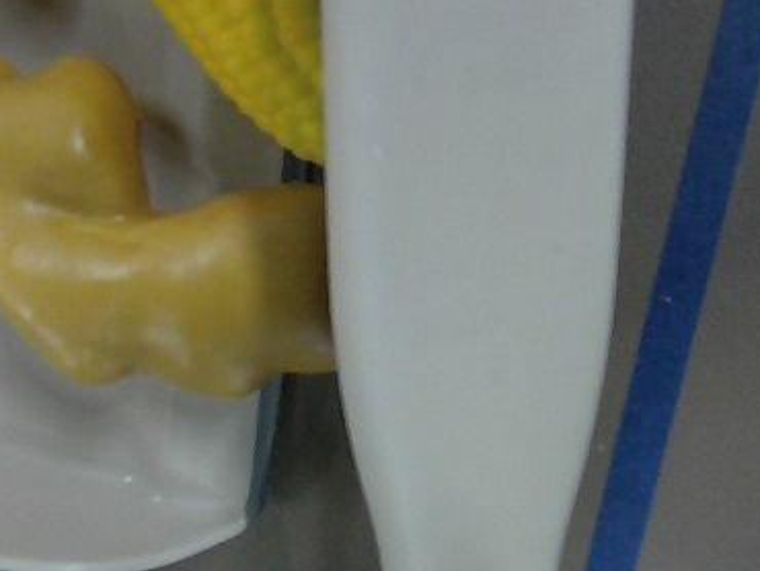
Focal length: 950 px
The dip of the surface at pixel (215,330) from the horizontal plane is 17 deg.
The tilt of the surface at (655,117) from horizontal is 0 deg.
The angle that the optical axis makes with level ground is 80 deg.
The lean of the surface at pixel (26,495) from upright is 23 deg.
